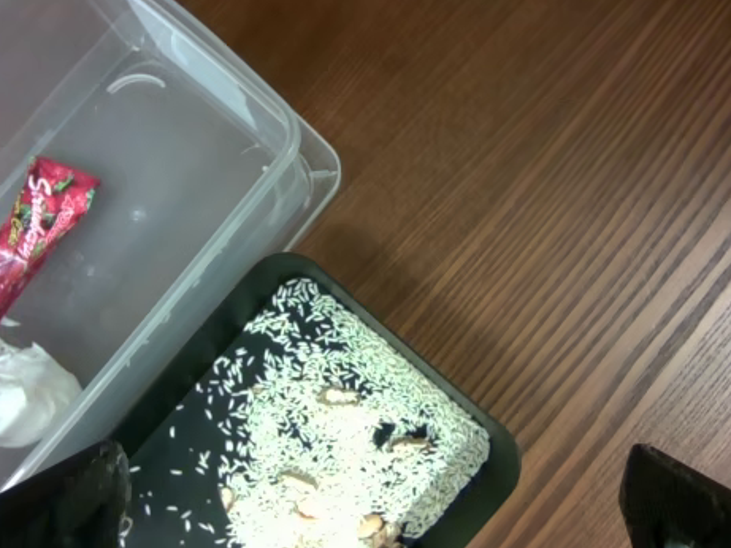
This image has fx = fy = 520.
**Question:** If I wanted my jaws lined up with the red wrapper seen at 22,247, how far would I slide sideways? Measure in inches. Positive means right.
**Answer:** -8.7

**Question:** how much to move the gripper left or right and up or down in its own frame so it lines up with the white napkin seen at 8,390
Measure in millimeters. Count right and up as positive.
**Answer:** -209, -107

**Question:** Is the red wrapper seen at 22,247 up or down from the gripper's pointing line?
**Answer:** down

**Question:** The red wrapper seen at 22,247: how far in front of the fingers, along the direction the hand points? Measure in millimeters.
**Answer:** 223

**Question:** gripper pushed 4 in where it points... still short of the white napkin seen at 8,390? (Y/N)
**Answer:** Y

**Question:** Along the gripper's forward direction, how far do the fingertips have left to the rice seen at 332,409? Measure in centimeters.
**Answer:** 18.3

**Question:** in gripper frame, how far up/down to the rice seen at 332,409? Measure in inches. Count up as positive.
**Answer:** -5.3

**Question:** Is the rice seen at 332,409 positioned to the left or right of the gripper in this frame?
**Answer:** left

